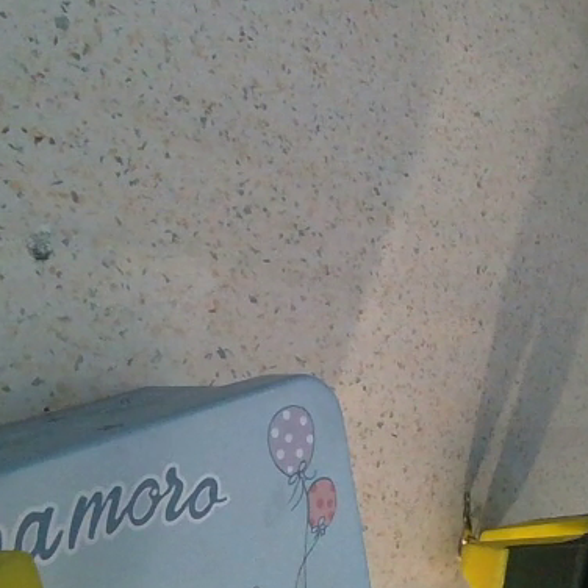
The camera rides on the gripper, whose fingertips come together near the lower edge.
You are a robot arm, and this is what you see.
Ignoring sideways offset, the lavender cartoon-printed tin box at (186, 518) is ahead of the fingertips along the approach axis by 1.2 in.
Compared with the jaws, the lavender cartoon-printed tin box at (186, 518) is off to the left.
